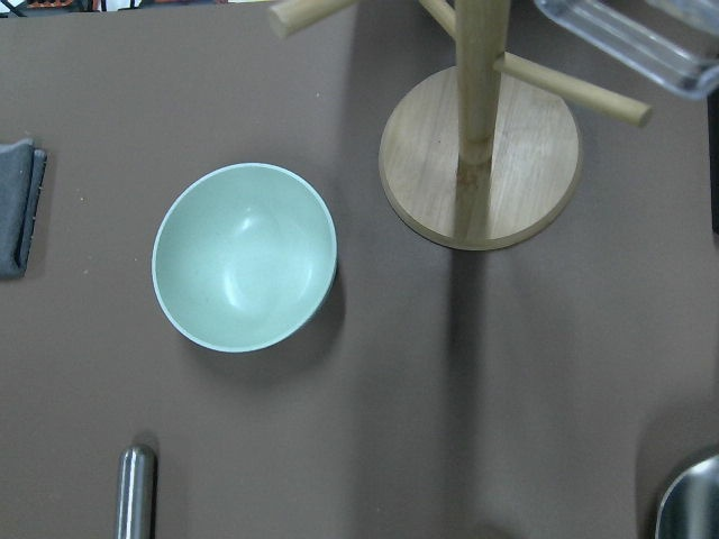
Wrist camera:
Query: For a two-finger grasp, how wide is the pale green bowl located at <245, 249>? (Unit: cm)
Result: 13.4 cm
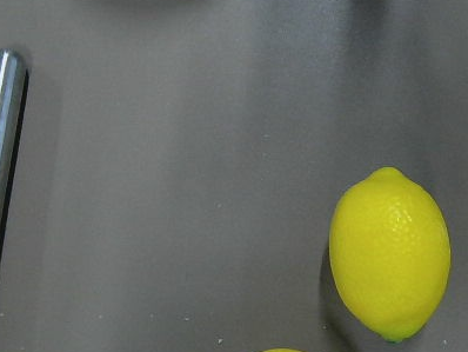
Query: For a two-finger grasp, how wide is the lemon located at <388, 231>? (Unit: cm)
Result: 7.2 cm
